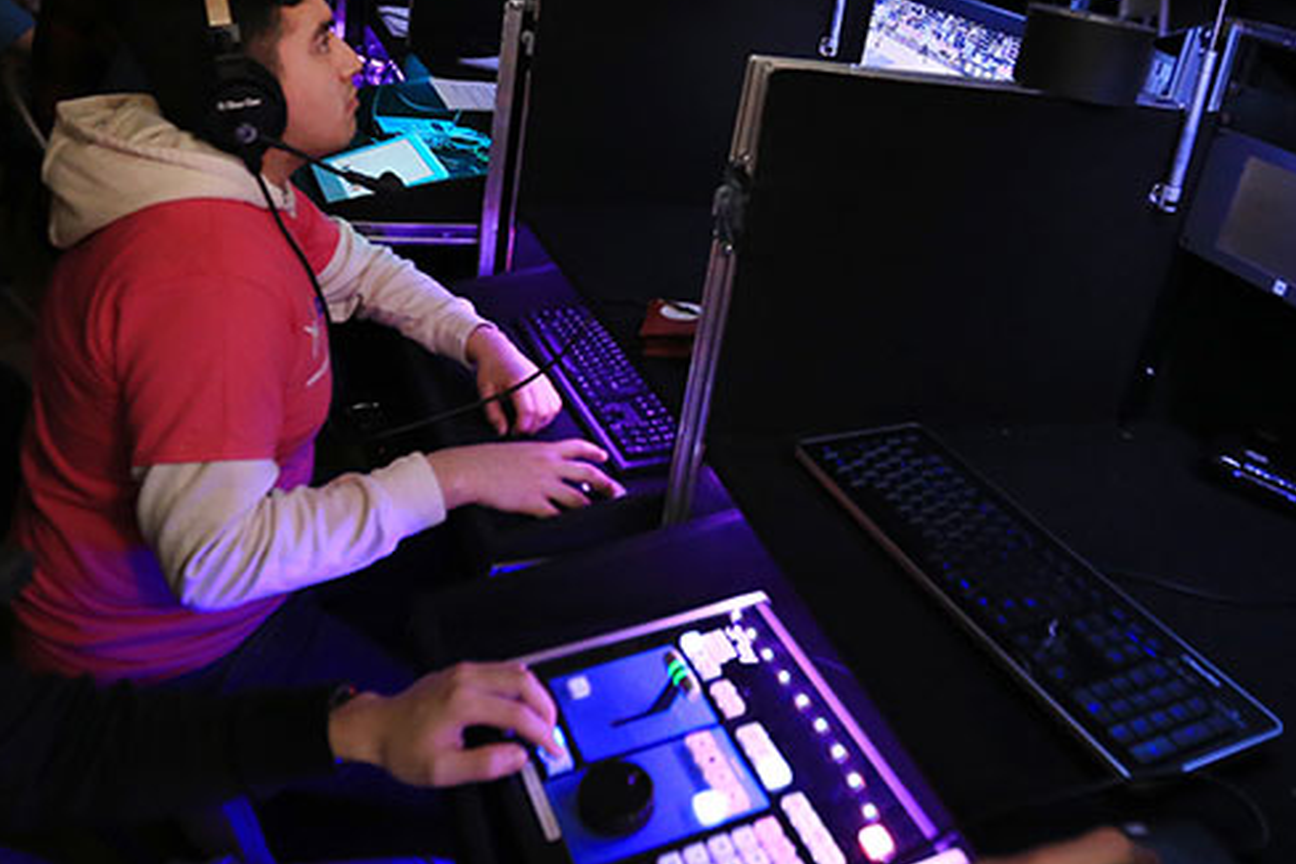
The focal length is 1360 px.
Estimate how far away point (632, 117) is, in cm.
181.1
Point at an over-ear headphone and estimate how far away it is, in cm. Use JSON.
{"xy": [237, 70], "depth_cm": 126.8}
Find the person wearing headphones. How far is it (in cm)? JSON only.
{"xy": [234, 351], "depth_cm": 118.1}
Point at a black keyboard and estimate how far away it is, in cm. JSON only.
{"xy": [1040, 605], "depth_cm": 98.9}
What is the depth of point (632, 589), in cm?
112.3
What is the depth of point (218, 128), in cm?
127.4
